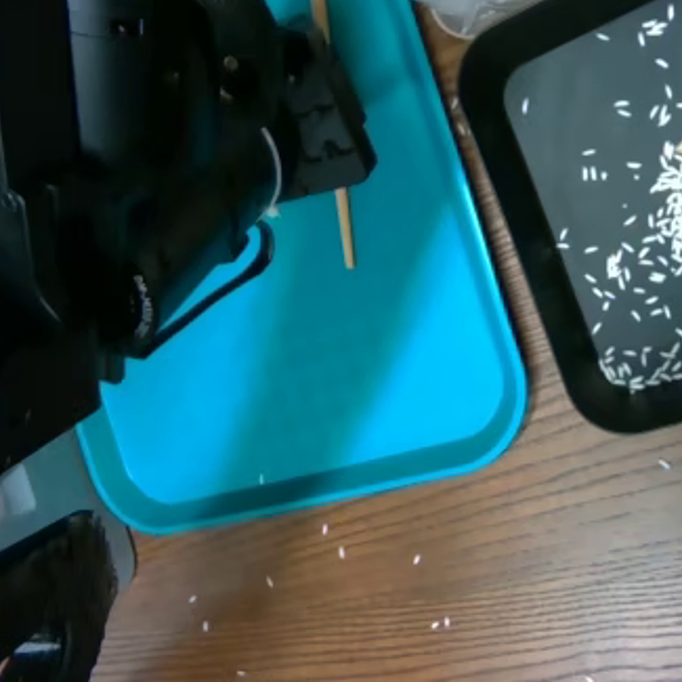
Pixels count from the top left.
Operator: where's the black tray seen at <540, 59> from the tool tip, lateral vertical and depth
Robot: Right: 1.9in, up: 1.6in, forward: 10.5in
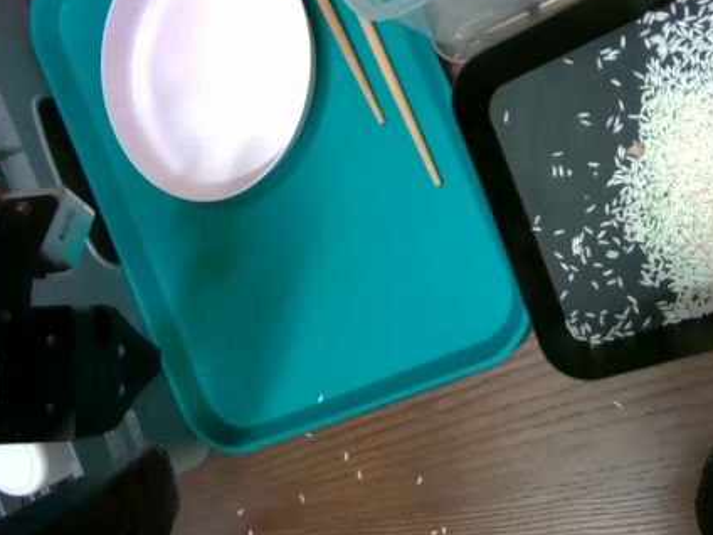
Operator: where's the plate seen at <209, 59> from the tool tip, lateral vertical and depth
Robot: Left: 6.5in, up: 1.9in, forward: 13.8in
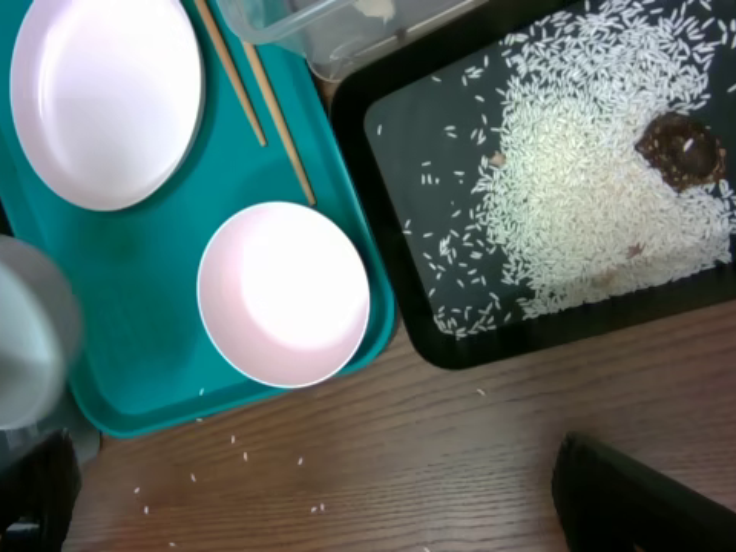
Operator: where's the brown food scrap seen at <690, 166> from the tool tip, lateral vertical and depth
Robot: Right: 8.0in, up: 0.5in, forward: 7.7in
